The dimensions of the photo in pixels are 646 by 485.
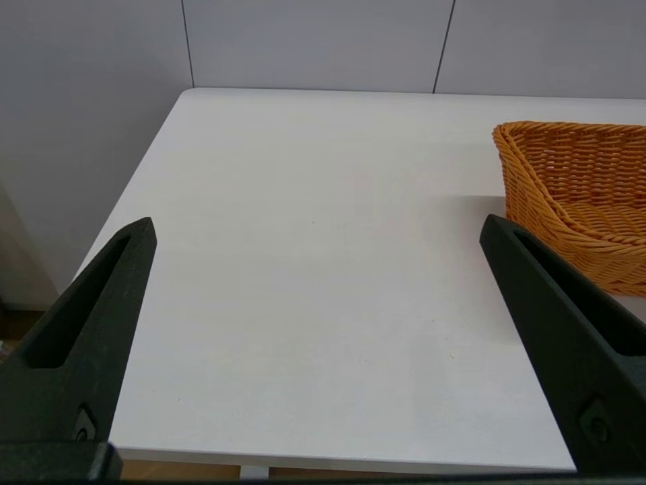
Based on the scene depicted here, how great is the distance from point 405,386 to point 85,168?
763 mm

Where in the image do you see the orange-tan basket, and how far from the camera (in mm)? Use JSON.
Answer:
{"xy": [610, 203], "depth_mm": 518}

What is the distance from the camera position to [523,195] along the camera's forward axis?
391 mm

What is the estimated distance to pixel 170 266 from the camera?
397mm

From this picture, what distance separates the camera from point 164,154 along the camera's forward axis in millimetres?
548

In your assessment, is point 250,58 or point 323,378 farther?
point 250,58

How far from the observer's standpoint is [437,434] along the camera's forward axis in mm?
297

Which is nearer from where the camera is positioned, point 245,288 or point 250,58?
point 245,288

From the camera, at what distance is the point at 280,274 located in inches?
15.77

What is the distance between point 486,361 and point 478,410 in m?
0.045

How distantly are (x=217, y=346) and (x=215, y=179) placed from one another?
0.241 meters

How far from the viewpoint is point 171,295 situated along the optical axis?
0.371m

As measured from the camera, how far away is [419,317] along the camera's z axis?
375 millimetres

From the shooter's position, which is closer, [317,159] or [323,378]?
[323,378]

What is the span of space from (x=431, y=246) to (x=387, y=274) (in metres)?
0.066

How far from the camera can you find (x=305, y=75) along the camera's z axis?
0.717 metres

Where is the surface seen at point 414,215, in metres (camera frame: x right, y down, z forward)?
(0.099, -0.030, 0.487)

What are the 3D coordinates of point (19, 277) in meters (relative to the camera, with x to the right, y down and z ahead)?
(-0.756, 0.086, 1.023)
